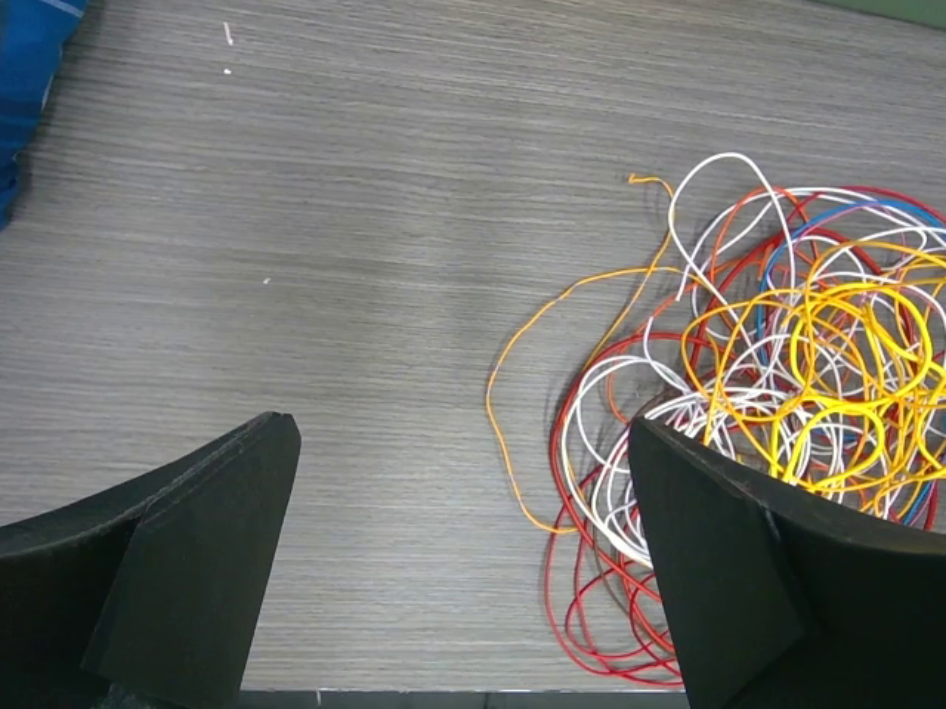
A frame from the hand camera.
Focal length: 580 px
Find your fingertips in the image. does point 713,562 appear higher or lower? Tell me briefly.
Point 713,562 is lower in the image.
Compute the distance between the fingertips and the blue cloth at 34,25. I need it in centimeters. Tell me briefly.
24.2 cm, roughly.
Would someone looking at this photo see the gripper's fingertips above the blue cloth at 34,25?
No.
